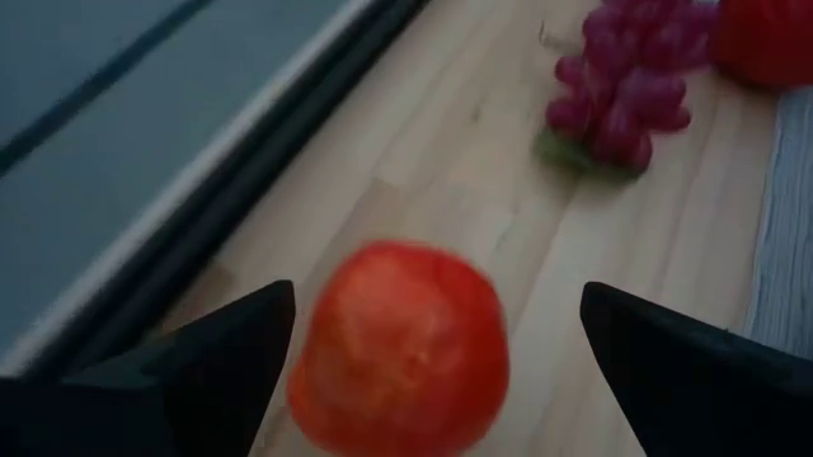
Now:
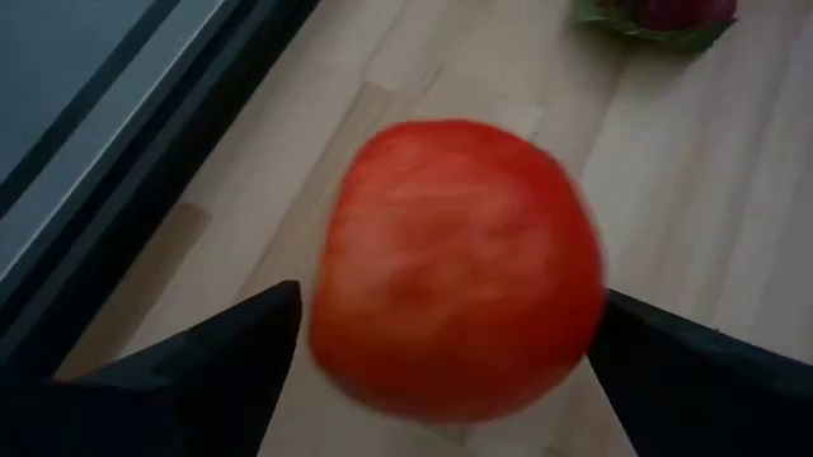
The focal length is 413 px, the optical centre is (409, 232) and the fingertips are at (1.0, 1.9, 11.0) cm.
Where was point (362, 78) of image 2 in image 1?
[372, 175]
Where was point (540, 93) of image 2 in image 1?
[511, 201]
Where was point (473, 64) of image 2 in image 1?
[460, 174]
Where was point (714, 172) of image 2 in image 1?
[639, 273]
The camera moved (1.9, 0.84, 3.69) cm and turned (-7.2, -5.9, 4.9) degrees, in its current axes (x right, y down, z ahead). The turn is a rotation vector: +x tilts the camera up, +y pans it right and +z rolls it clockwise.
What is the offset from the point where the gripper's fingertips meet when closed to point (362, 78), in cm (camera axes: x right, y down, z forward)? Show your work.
In image 1: (372, 175)
Lens distortion: small
Corrected for the turn = (372, 175) rotated by (7.2, 5.9, -4.9) degrees = (407, 123)
Disparity in x = 407 − 362 = 45 px
Pixels from centre = 407 − 409 = -2 px
Depth = (focal length × move right − pixels from centre × move ahead) ÷ disparity = (413 × 1.9 − (-2) × 3.69) ÷ 45 = (784.7 − (-7.38)) ÷ 45 = 792.08 ÷ 45 = 17.6 cm
Right of the camera = (x − centre x) × depth ÷ focal length = (362 − 409) × 17.6 ÷ 413 = -2.0 cm
Down from the camera = (y − centre y) × depth ÷ focal length = (78 − 232) × 17.6 ÷ 413 = -6.6 cm
From the fingertips = (right, down, depth) − fingertips = (-2.0, -6.6, 17.6) − (1.0, 1.9, 11.0) = (-3.0, -8.5, 6.6) cm
Between the fingers? no
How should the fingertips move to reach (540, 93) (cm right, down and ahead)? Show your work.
In image 1: (511, 201)
Lens distortion: small
Corrected for the turn = (511, 201) rotated by (7.2, 5.9, -4.9) degrees = (554, 135)
Disparity in y = 135 − 93 = 42 px
Pixels from centre = 135 − 232 = -97 px
Depth = (focal length × move down − pixels from centre × move ahead) ÷ disparity = (413 × 0.84 − (-97) × 3.69) ÷ 42 = (346.92 − (-357.93)) ÷ 42 = 704.85 ÷ 42 = 16.8 cm
Right of the camera = (x − centre x) × depth ÷ focal length = (540 − 409) × 16.8 ÷ 413 = 5.3 cm
Down from the camera = (y − centre y) × depth ÷ focal length = (93 − 232) × 16.8 ÷ 413 = -5.7 cm
From the fingertips = (right, down, depth) − fingertips = (5.3, -5.7, 16.8) − (1.0, 1.9, 11.0) = (4.3, -7.6, 5.8) cm
Between the fingers? no
